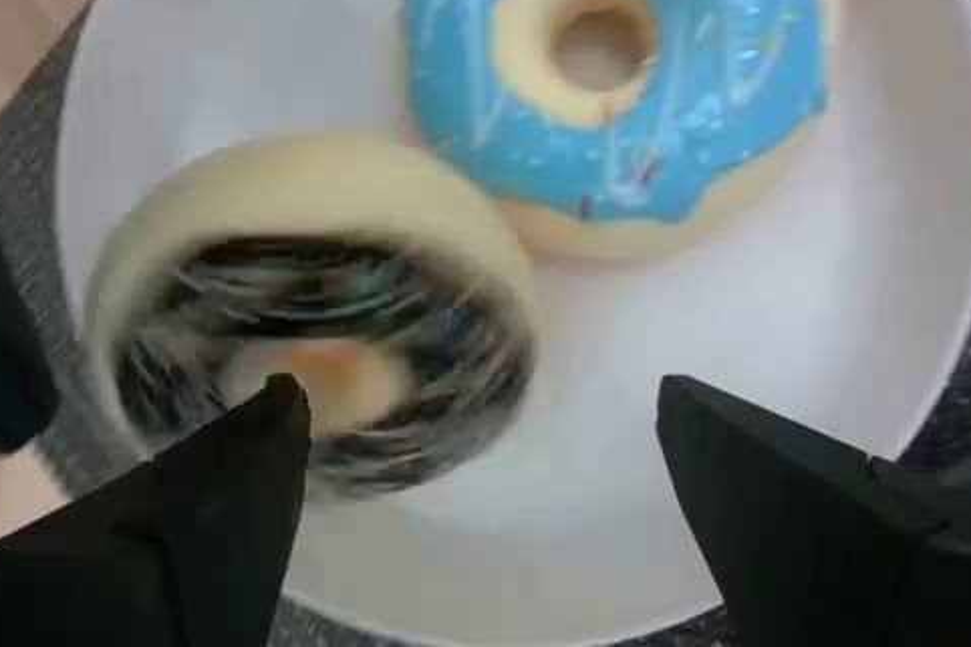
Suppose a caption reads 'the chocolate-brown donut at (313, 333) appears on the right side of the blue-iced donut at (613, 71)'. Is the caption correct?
no
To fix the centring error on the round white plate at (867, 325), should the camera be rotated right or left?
right
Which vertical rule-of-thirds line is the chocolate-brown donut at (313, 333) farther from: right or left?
right
